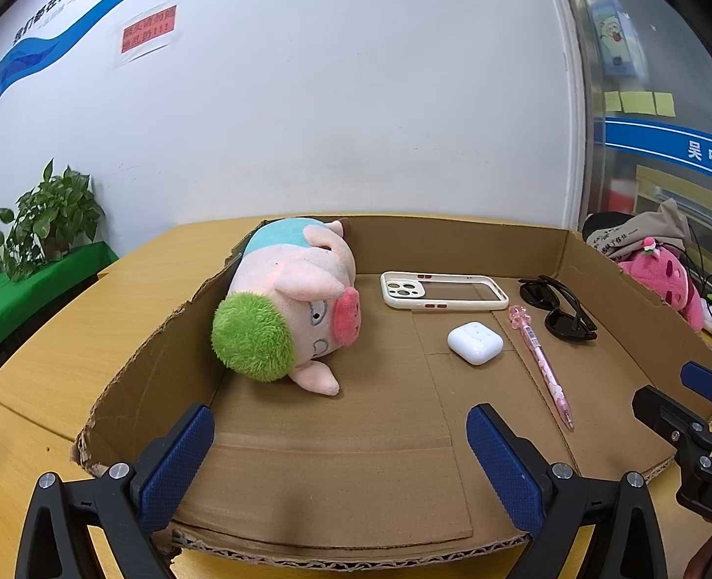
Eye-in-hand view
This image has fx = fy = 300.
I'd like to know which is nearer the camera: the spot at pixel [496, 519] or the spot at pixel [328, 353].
spot at pixel [496, 519]
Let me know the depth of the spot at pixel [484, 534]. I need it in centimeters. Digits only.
10.9
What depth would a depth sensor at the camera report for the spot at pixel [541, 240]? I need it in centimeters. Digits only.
38.1
